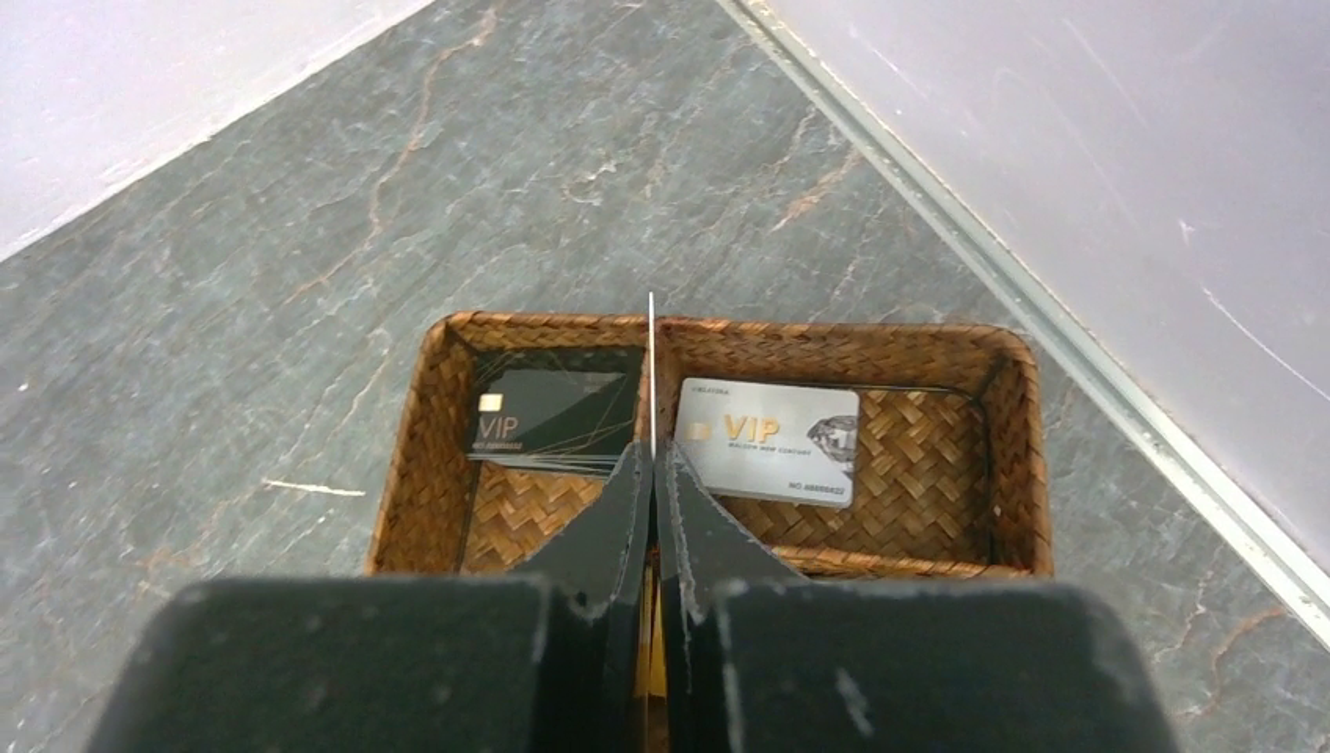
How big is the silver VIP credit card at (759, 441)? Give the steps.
Real span: about 8.6 cm
Endpoints: (674, 435), (856, 449)
Span in pixels = sqrt((856 - 674)^2 + (449 - 435)^2) = 183 px
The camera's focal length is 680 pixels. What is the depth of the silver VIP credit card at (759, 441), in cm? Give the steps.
Depth = focal length * real span / span in pixels = 680 * 8.6 / 183 = 32.0 cm
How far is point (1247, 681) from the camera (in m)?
0.27
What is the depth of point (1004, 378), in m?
0.28
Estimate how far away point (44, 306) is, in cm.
48.1
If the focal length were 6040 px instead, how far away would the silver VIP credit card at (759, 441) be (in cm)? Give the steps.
Depth = focal length * real span / span in pixels = 6040 * 8.6 / 183 = 283.8 cm
